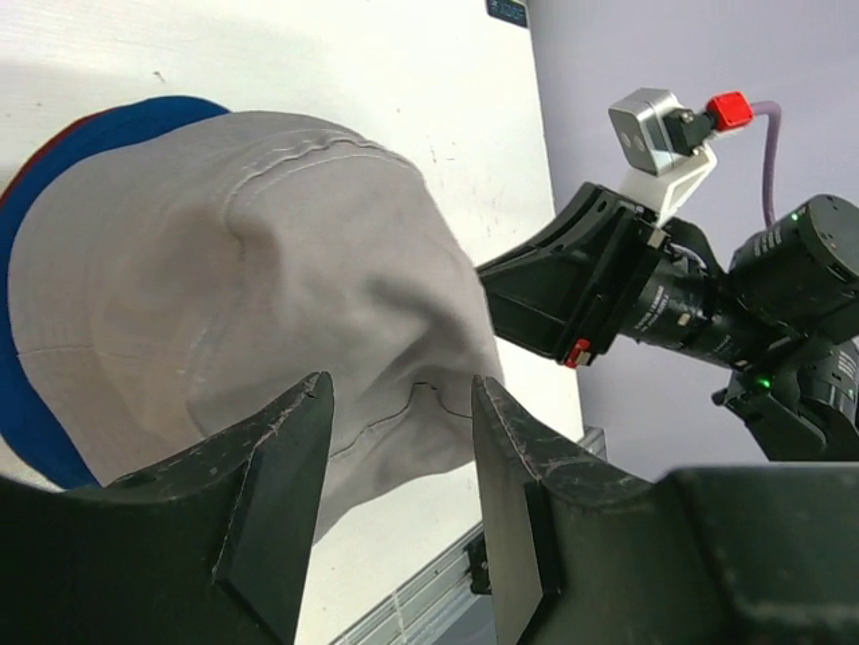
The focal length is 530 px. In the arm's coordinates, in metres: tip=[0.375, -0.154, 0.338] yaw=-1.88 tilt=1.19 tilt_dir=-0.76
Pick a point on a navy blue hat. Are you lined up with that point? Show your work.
Navy blue hat: at (36, 437)
Where the gripper would land, going straight down: (76, 383)
Error right in the picture ~ -0.047 m
Error up in the picture ~ -0.024 m
Picture right, in the arm's axes = (cos(yaw), sin(yaw)) = (cos(-1.88), sin(-1.88)) = (-0.304, -0.953)
Picture up, in the arm's axes = (-sin(yaw), cos(yaw)) = (0.953, -0.304)
Move = error right * picture right + error up * picture up = -0.047 * (-0.304, -0.953) + (-0.024) * (0.953, -0.304) = (-0.009, 0.052) m
New position = tip + move = (0.375, -0.154) + (-0.009, 0.052) = (0.366, -0.102) m
Length of the move = sqrt((-0.009)**2 + 0.052**2) = 0.053 m
Lined up (within 0.02 m)? 0.053 >= 0.02, so no
